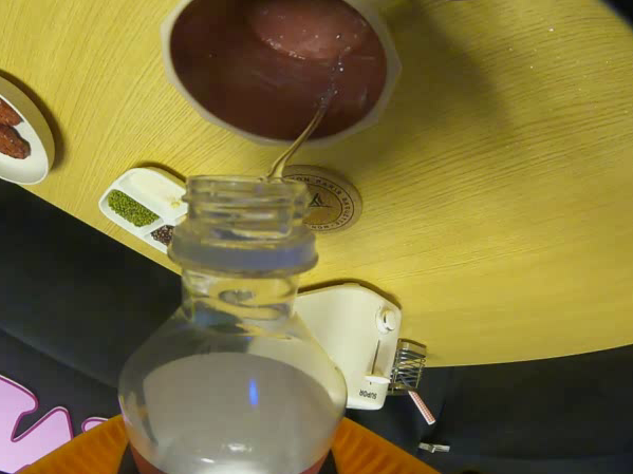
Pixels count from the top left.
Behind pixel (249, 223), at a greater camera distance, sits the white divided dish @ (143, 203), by 265 mm.
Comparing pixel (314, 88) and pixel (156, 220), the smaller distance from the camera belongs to pixel (314, 88).
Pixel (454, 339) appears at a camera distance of 542 mm.
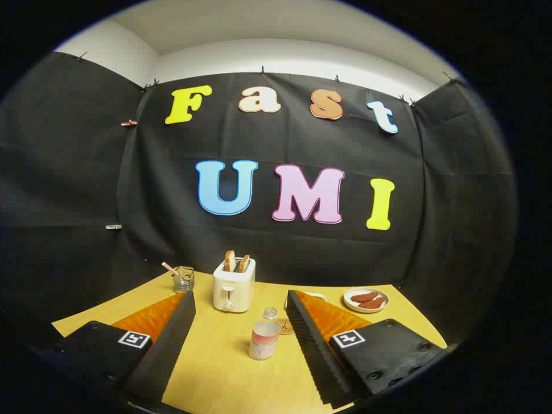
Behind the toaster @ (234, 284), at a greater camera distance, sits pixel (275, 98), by 466 mm.
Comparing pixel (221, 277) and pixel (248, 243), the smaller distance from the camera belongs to pixel (221, 277).
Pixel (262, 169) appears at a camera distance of 926 mm.
